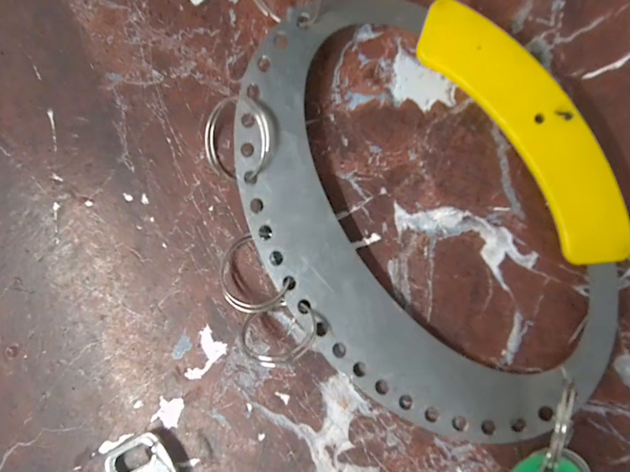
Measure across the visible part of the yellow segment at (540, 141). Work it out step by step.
Physical size: about 8.5 cm
Edge pixels: (438, 1), (626, 259)
Size in pixels = sqrt((626 - 438)^2 + (259 - 1)^2) = 319 px
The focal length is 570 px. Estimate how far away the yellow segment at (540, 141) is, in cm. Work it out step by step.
Distance from the camera = focal length * physical size / size in pixels = 570 * 8.5 / 319 = 15.2 cm
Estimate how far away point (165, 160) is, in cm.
18.6
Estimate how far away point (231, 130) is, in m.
0.18
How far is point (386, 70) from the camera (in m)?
0.17
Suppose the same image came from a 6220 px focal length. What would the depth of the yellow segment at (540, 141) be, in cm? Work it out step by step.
Distance from the camera = focal length * physical size / size in pixels = 6220 * 8.5 / 319 = 165.7 cm
